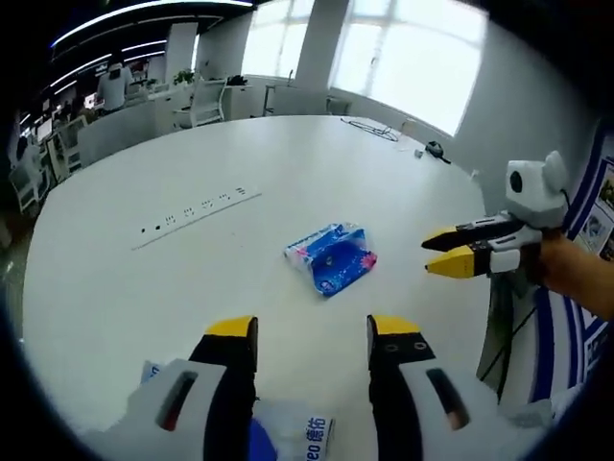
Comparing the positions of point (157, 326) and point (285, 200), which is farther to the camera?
point (285, 200)

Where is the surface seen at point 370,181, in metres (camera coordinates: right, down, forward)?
(0.177, -0.140, 0.587)

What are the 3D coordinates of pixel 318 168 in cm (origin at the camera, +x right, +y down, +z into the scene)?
(1.8, -17.5, 57.7)

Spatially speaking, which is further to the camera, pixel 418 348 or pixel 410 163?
pixel 410 163

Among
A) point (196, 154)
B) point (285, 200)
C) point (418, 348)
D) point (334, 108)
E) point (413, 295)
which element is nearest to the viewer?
point (418, 348)

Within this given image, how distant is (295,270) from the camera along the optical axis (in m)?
0.304

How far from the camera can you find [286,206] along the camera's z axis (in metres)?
0.412

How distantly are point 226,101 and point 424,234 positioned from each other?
3185mm

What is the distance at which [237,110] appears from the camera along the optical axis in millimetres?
2672

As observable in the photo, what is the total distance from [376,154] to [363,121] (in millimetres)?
806

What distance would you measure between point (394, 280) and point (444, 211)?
417mm

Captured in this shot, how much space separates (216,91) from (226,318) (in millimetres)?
2468

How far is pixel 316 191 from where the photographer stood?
0.477 m

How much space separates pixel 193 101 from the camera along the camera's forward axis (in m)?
1.553

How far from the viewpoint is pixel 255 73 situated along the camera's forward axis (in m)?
2.949

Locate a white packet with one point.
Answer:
(297, 432)

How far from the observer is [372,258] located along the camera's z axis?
1.096 ft

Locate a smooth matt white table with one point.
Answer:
(115, 288)

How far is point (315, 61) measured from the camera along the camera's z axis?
2.111 meters
